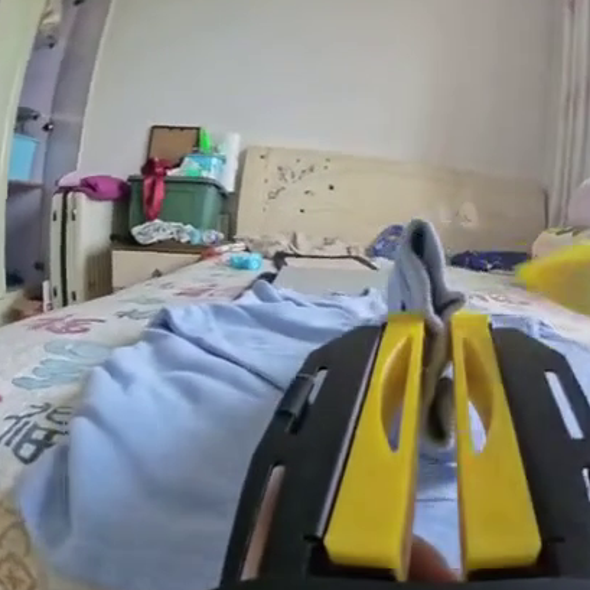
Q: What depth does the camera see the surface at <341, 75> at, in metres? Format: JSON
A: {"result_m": 3.97}
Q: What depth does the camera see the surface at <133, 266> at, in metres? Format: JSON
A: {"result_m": 3.31}
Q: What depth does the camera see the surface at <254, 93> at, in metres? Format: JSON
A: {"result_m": 4.04}
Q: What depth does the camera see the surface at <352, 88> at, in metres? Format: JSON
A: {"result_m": 3.99}
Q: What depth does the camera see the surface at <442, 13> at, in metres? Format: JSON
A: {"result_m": 3.78}
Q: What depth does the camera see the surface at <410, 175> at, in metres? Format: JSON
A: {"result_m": 4.01}
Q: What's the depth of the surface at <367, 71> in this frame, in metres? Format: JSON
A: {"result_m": 3.95}
